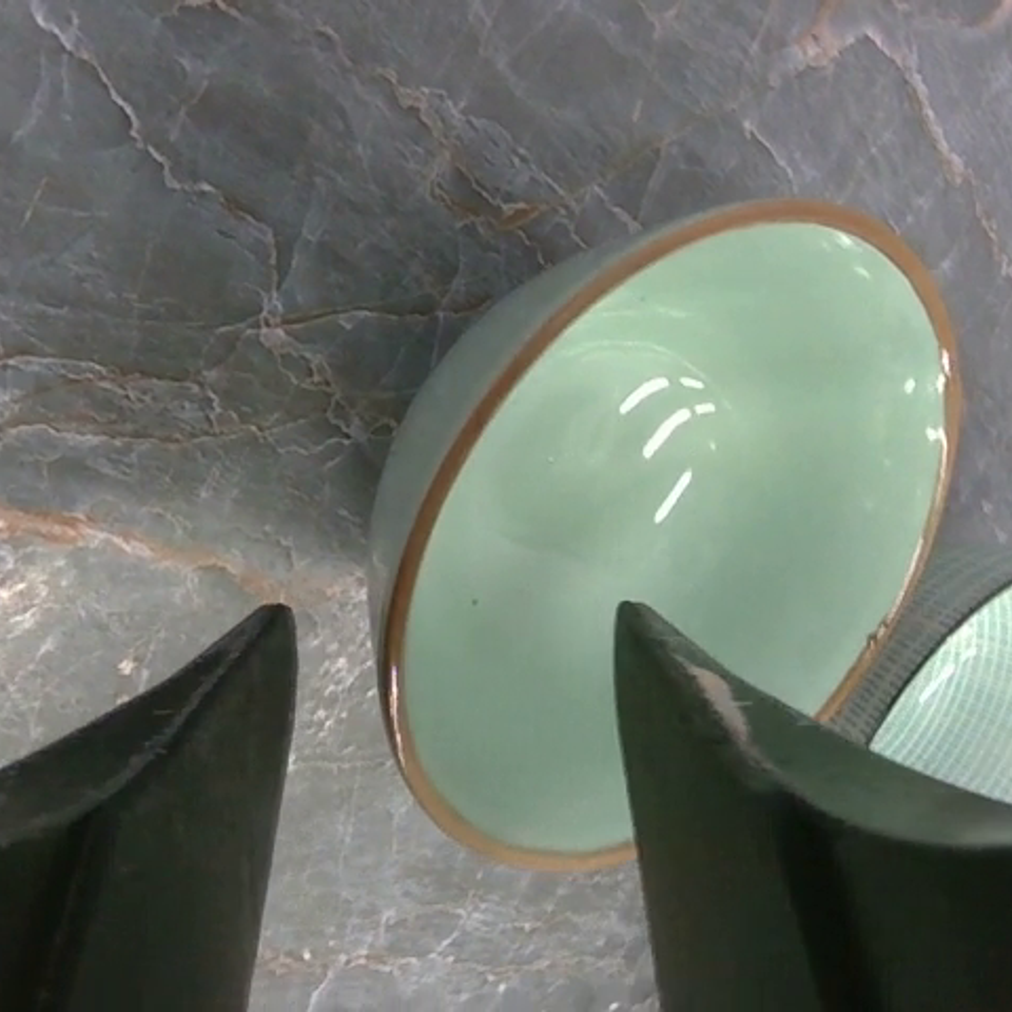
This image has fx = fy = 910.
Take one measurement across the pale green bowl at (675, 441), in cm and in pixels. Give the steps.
Physical size: about 10.9 cm
Edges: (383, 708), (944, 307)
Size in the image = sqrt((944 - 383)^2 + (708 - 307)^2) = 690 px
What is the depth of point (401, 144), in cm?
16.1
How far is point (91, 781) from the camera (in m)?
0.08
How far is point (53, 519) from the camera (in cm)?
15.7
